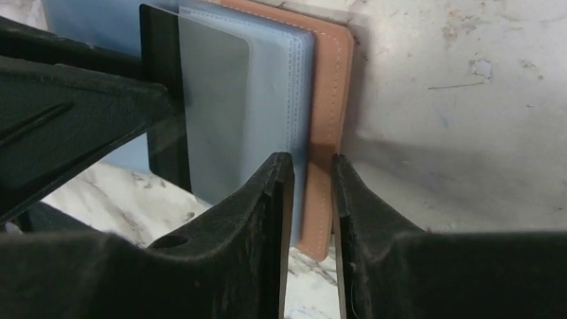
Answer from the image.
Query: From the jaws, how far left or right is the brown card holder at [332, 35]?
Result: 0.8 centimetres to the right.
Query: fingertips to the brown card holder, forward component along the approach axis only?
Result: 2.5 centimetres.
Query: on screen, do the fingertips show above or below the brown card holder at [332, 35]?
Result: Below.
